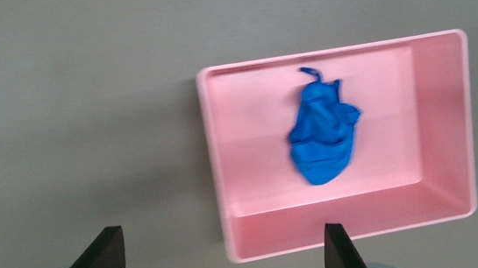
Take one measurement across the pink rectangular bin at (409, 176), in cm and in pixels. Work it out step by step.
Real size ~ 33.5 cm
Edge pixels: (212, 166), (470, 123)
Apparent size = sqrt((470 - 212)**2 + (166 - 123)**2) = 262 px
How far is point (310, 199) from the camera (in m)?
0.521
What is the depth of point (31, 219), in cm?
48.4
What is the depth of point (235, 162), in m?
0.502
